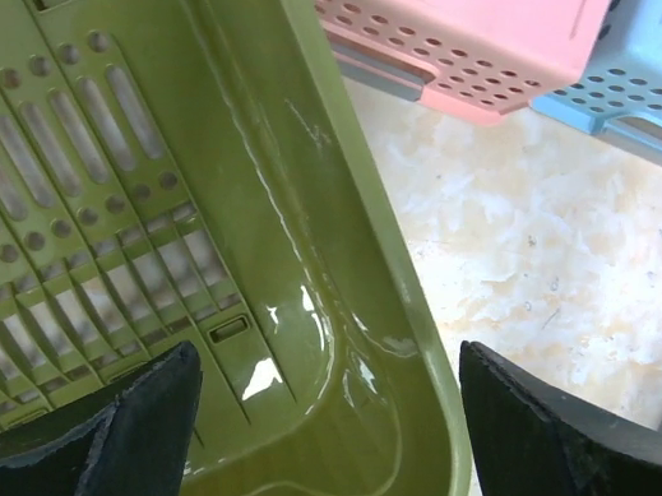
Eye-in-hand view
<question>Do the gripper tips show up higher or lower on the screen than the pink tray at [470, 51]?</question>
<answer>The gripper tips are lower in the picture.</answer>
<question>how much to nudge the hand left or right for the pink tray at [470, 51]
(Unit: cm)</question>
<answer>Estimate: 6.7 centimeters right.</answer>
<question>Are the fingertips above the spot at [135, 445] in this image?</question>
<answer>Yes.</answer>
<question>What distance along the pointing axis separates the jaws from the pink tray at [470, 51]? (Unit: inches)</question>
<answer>Roughly 6.5 inches.</answer>
